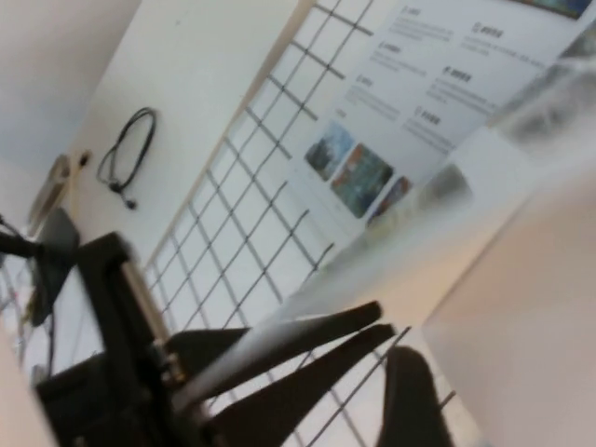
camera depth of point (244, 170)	0.539 meters.
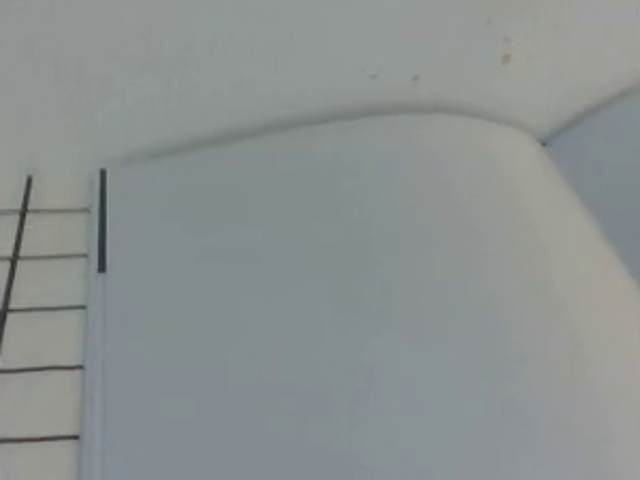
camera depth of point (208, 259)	0.513 meters.
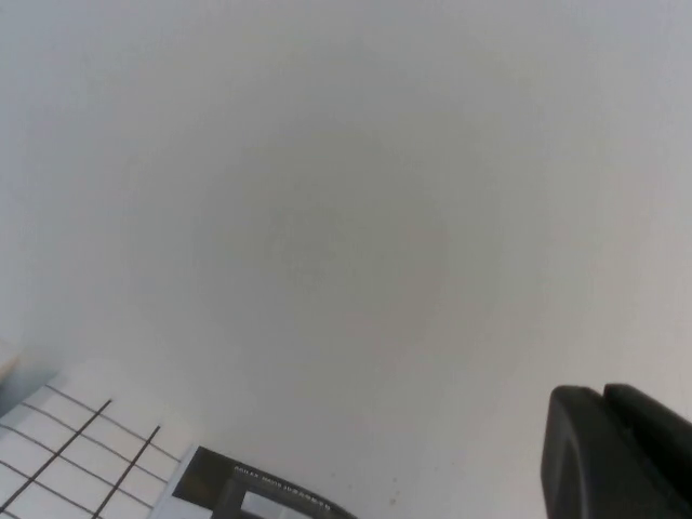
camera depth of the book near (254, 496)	0.557 meters.
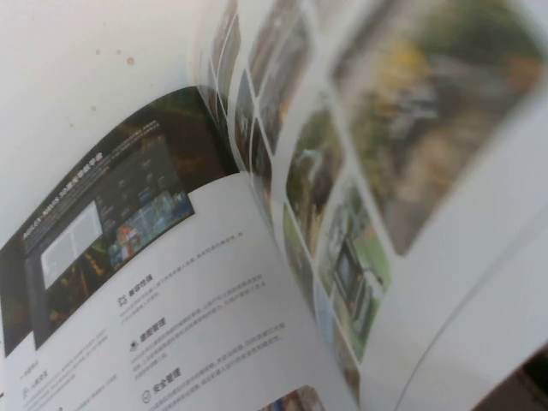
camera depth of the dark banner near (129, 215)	0.331 meters.
